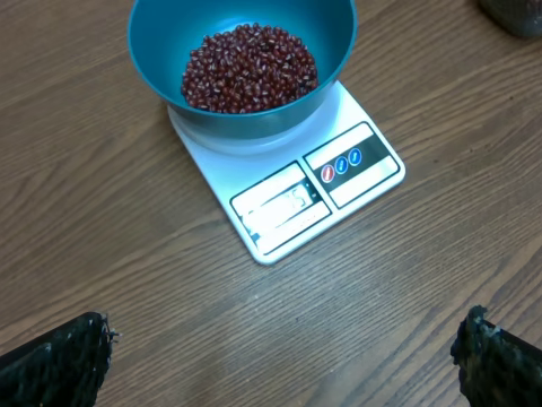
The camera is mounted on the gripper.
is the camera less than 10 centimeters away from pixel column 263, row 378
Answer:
No
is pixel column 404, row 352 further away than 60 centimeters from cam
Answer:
No
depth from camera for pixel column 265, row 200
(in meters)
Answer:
0.306 meters
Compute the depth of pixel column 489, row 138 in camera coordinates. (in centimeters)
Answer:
33.5 centimeters
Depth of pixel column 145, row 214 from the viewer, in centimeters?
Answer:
32.9 centimeters
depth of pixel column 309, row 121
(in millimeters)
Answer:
322 millimeters
